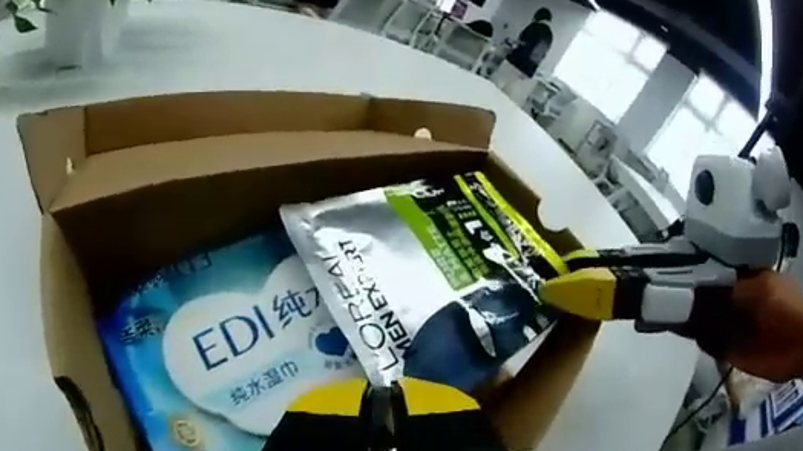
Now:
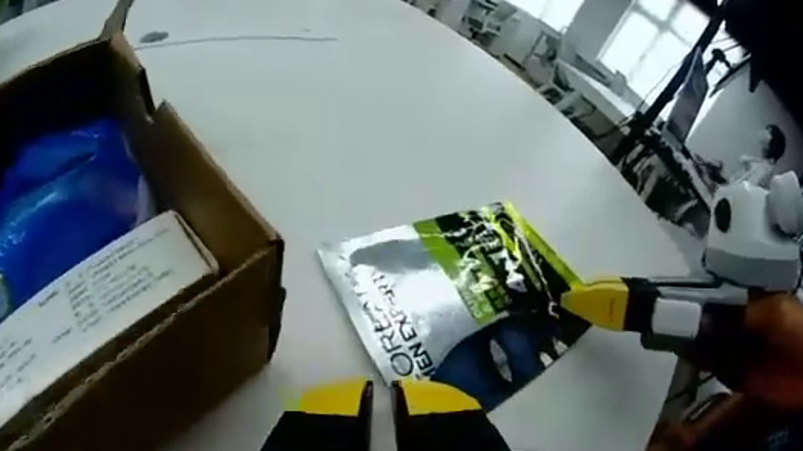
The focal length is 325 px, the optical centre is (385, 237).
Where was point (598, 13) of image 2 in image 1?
[651, 106]
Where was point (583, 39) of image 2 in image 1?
[634, 132]
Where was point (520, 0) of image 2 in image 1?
[580, 87]
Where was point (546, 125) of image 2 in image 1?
[615, 230]
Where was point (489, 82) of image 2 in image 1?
[580, 191]
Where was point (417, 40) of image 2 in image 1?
[533, 148]
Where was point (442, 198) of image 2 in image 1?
hidden
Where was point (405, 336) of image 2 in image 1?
moved
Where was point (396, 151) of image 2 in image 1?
hidden
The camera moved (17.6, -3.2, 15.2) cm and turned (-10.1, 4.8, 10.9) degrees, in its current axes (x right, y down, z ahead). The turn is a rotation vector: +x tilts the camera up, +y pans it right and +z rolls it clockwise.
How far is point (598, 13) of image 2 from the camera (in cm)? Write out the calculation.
Same point in image 1: (651, 106)
Lens distortion: too large to triangulate
Estimated depth ≈ 305.4 cm
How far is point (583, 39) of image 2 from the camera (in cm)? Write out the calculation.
Same point in image 1: (634, 132)
Lens distortion: too large to triangulate
Estimated depth ≈ 341.4 cm
